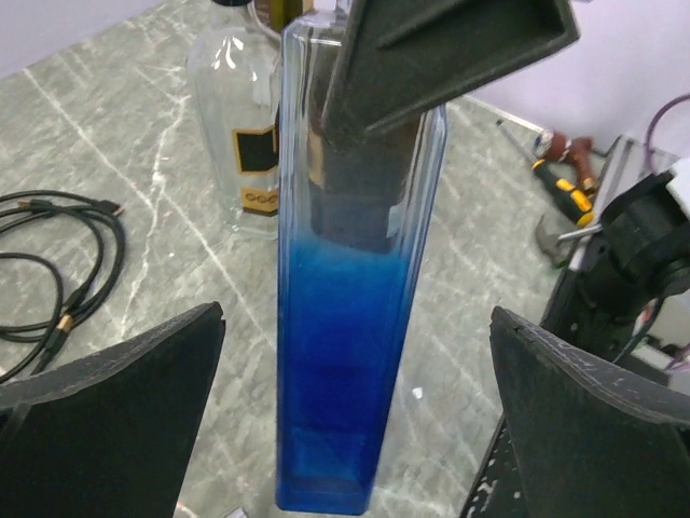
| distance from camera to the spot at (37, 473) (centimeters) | 7.1 |
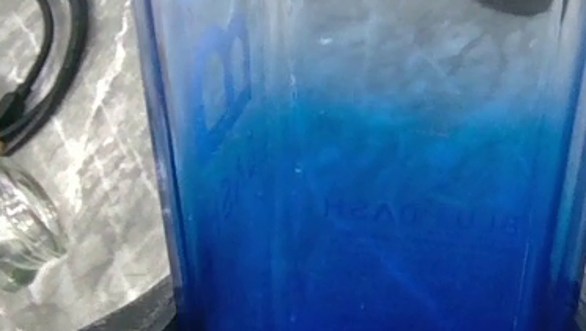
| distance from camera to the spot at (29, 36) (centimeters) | 43.3 |
